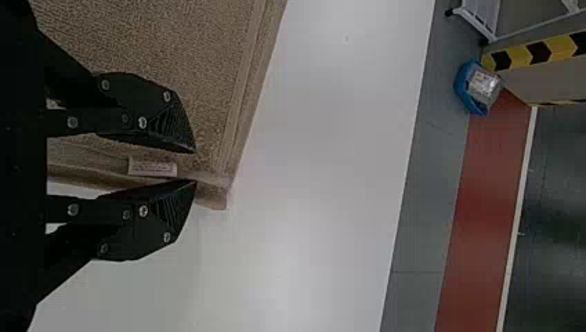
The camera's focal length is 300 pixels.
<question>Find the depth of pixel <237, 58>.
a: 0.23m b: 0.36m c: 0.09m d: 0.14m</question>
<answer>a: 0.23m</answer>
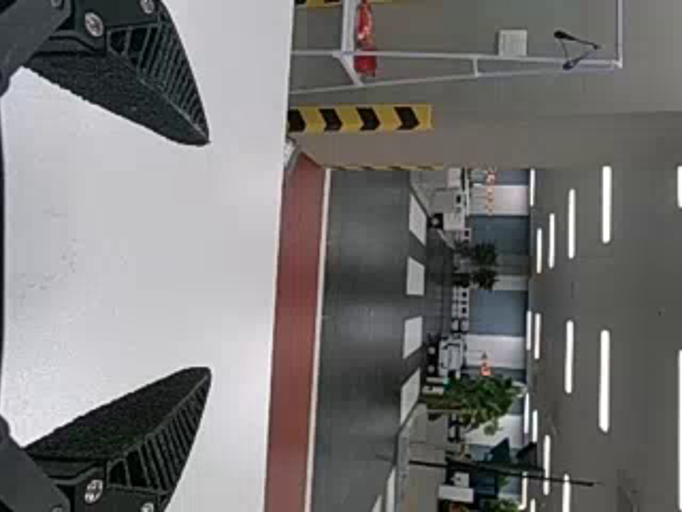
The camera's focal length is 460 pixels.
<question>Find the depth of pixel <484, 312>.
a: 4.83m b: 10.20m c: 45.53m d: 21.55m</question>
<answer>b: 10.20m</answer>
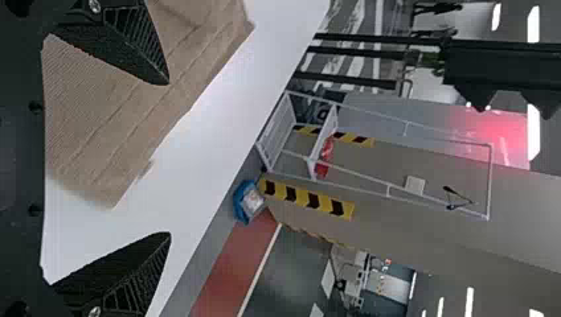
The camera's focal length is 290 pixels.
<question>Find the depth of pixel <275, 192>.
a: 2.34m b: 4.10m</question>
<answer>a: 2.34m</answer>
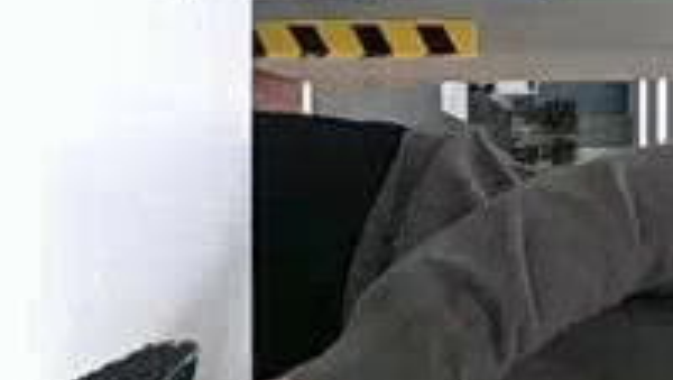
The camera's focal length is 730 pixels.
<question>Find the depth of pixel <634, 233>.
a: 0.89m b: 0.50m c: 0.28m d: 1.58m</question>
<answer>b: 0.50m</answer>
